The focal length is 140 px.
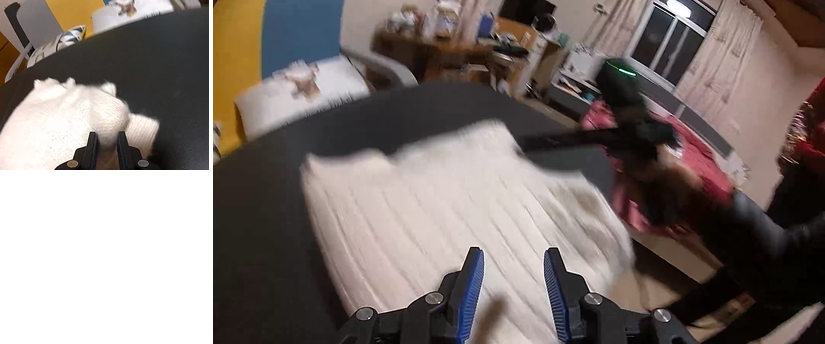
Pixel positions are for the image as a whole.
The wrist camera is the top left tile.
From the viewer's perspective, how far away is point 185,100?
14.6 cm

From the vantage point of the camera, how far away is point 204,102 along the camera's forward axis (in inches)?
5.14

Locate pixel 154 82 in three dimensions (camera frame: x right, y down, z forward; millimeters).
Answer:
(68, -4, 185)

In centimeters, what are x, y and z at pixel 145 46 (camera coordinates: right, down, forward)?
(7.3, -7.0, 24.6)

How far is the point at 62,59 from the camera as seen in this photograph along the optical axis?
0.391 meters

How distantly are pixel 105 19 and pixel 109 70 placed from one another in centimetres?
57.6

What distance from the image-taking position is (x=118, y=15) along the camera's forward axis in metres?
0.671

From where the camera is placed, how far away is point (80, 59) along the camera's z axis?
0.331 meters

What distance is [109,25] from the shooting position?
693 millimetres

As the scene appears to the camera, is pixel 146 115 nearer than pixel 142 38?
Yes

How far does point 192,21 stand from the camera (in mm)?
233

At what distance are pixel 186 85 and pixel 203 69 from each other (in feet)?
0.118

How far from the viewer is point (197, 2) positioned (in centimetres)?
35.9

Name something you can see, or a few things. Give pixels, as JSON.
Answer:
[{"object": "sweater", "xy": [65, 121]}]

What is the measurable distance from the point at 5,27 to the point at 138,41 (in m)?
1.774

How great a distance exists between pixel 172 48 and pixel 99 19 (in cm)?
65.1

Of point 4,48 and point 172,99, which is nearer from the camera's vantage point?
point 172,99

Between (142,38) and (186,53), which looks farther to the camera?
(142,38)
